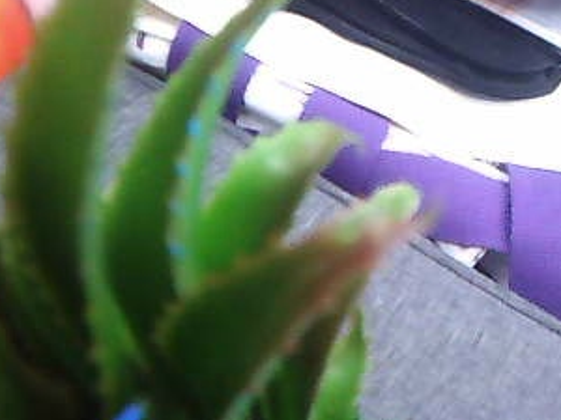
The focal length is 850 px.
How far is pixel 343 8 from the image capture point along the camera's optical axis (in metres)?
0.361

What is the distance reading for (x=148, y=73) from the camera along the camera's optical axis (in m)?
0.325

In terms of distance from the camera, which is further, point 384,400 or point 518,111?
point 518,111

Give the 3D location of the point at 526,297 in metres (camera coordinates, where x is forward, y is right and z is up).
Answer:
(0.297, 0.087, -0.031)

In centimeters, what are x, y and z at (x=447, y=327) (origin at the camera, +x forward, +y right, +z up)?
(27.7, 5.5, -3.9)

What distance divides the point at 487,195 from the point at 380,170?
4.0 centimetres

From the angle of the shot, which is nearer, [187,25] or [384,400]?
[384,400]

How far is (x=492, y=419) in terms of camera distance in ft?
0.857

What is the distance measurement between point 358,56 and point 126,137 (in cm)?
10.4

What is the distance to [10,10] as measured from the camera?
330 millimetres

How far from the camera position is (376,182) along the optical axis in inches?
12.11

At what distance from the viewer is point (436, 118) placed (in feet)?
1.083

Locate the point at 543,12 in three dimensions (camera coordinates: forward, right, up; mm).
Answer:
(381, 122, 92)

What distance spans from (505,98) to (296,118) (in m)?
0.099

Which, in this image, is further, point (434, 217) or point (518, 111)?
point (518, 111)

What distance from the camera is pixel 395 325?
275mm

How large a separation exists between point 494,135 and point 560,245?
0.193 feet

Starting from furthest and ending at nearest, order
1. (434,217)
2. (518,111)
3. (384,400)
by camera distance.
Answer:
(518,111)
(434,217)
(384,400)

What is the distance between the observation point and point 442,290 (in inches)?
11.24

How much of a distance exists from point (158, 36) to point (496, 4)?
157 mm

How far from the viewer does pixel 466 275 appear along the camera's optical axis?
29.1 cm

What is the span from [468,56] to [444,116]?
0.119 ft

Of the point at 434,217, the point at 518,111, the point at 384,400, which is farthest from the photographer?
the point at 518,111
